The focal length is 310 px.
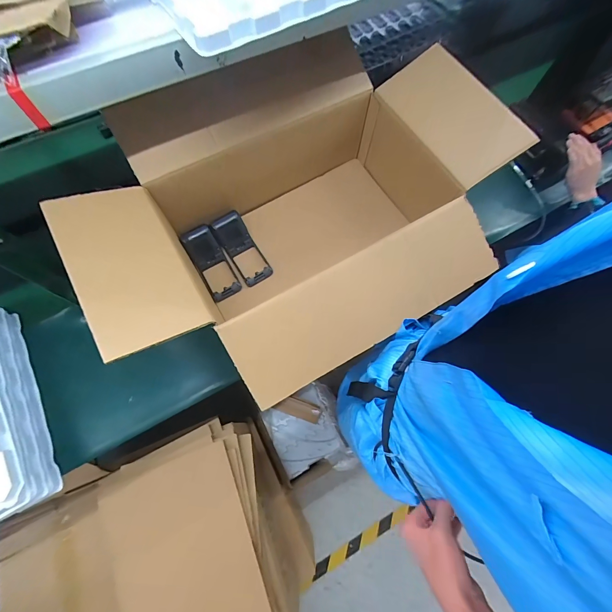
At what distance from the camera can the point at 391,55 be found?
1023 mm

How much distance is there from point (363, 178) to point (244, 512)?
2.954ft

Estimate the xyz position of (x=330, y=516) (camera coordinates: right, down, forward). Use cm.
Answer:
(10.1, 86.8, 126.3)

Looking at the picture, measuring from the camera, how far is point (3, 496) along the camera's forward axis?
0.538 m

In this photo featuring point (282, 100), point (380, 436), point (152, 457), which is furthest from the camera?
point (152, 457)

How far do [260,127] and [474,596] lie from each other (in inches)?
30.99

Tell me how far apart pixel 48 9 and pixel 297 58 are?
33.8cm

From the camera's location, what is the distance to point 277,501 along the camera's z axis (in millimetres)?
1052

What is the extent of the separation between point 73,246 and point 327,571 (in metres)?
1.388

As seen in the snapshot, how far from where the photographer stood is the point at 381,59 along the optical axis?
1.033 meters

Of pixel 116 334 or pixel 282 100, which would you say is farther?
pixel 282 100

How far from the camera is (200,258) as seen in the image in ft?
2.437

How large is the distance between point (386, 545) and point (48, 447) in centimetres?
122.3

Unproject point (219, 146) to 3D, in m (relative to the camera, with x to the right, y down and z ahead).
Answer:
(-0.176, -0.326, 0.626)

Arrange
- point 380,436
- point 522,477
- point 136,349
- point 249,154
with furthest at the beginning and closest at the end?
point 249,154
point 380,436
point 136,349
point 522,477

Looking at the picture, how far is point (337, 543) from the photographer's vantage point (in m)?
1.222

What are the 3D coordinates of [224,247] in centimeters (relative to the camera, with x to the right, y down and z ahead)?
(-19.8, -14.3, 74.6)

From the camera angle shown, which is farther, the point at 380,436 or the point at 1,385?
the point at 1,385

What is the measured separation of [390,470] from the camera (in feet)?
1.587

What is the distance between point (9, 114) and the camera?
0.403 m

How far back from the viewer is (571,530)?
0.574 ft

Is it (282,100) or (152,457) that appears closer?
(282,100)

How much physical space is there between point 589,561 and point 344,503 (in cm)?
131.6
